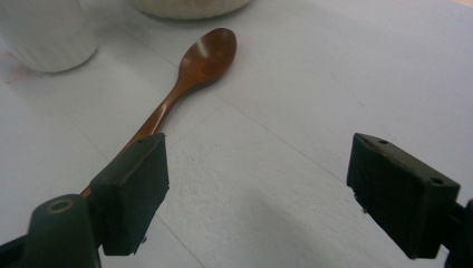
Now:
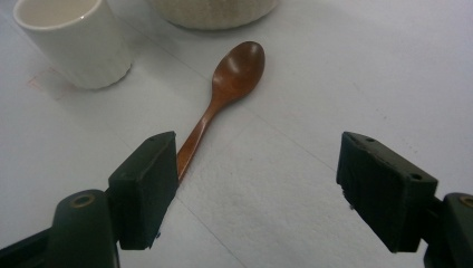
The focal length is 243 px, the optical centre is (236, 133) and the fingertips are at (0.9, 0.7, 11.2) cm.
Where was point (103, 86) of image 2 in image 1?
[61, 69]
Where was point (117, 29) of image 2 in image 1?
[80, 11]
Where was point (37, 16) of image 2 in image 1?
out of view
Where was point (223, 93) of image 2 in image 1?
[190, 76]
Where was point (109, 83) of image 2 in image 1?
[69, 66]
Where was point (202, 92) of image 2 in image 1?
[168, 77]
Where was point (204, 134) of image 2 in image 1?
[165, 117]
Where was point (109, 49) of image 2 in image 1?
[67, 27]
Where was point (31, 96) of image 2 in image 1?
out of view
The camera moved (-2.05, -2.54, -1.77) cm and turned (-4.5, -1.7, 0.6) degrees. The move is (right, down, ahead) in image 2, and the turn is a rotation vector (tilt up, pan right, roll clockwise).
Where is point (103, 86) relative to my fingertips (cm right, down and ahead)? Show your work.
Match in image 1: (61, 69)
Lens distortion: small
Without the rotation = (61, 69) rotated by (4.5, 1.7, -0.6) degrees = (67, 52)
Parallax in x = 67 - 103 = -36 px
Pixels from centre = 67 - 236 = -169 px
Depth = (focal length · move right - pixels from centre · move ahead) / parallax = (243 · (-2.05) - (-169) · (-1.77)) / (-36) = (-498.15 - 299.13) / (-36) = -797.28 / (-36) = 22.1 cm
Right of the camera = (x - centre x) · depth / focal length = (103 - 236) · 22.1 / 243 = -12.1 cm
Down from the camera = (y - centre y) · depth / focal length = (86 - 133) · 22.1 / 243 = -4.3 cm
From the fingertips = (right, down, depth) - fingertips = (-12.1, -4.3, 22.1) - (0.9, 0.7, 11.2) = (-13.0, -5.0, 10.9) cm
If I closed now, would that point be between the fingertips? no
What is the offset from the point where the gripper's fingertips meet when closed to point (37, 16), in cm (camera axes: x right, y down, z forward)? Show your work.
Match in image 1: out of view, so can't triangulate
Estimated depth ≈ 19.1 cm
Right of the camera = (x - centre x) · depth / focal length = (37 - 236) · 19.1 / 243 = -15.6 cm
Down from the camera = (y - centre y) · depth / focal length = (16 - 133) · 19.1 / 243 = -9.2 cm
From the fingertips = (right, down, depth) - fingertips = (-15.6, -9.2, 19.1) - (0.9, 0.7, 11.2) = (-16.5, -9.9, 7.9) cm
If I closed now, would that point be between the fingertips? no
